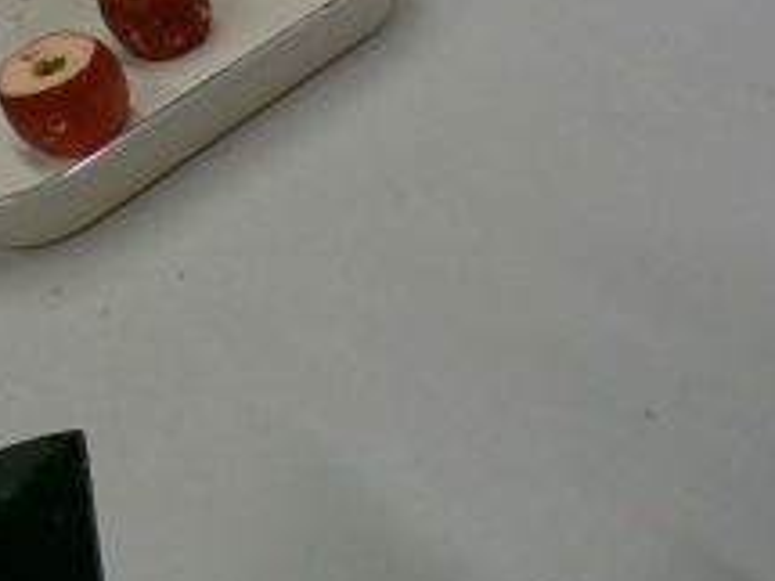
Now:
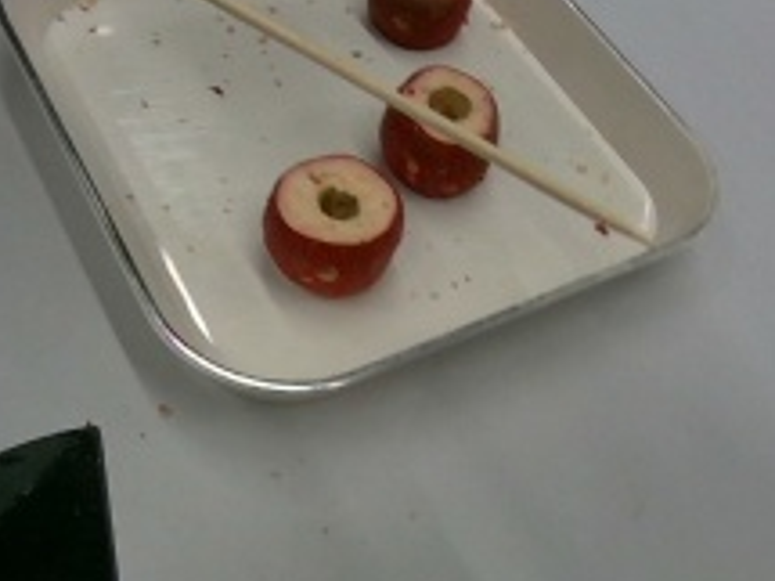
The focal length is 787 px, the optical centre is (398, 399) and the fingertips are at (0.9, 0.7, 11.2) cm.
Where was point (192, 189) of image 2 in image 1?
out of view
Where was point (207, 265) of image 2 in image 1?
out of view
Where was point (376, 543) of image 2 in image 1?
[151, 305]
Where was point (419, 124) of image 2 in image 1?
out of view
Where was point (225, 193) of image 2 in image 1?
out of view
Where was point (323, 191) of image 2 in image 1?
[35, 64]
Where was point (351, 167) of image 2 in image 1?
[56, 39]
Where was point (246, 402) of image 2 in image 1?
[27, 251]
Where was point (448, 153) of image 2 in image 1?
[149, 3]
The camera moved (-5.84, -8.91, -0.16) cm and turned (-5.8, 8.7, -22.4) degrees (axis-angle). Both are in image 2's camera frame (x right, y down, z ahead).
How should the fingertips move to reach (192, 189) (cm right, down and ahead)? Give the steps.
Match in image 1: out of view, so can't triangulate
Depth ≈ 18.8 cm
Right of the camera = (x - centre x) × depth / focal length = (192 - 398) × 18.8 / 787 = -4.9 cm
Down from the camera = (y - centre y) × depth / focal length = (189 - 399) × 18.8 / 787 = -5.0 cm
From the fingertips = (right, down, depth) - fingertips = (-4.9, -5.0, 18.8) - (0.9, 0.7, 11.2) = (-5.8, -5.7, 7.6) cm
Between the fingers? no
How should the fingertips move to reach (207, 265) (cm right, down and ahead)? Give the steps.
Match in image 1: out of view, so can't triangulate
Depth ≈ 17.9 cm
Right of the camera = (x - centre x) × depth / focal length = (207 - 398) × 17.9 / 787 = -4.3 cm
Down from the camera = (y - centre y) × depth / focal length = (265 - 399) × 17.9 / 787 = -3.0 cm
From the fingertips = (right, down, depth) - fingertips = (-4.3, -3.0, 17.9) - (0.9, 0.7, 11.2) = (-5.2, -3.7, 6.7) cm
Between the fingers? no
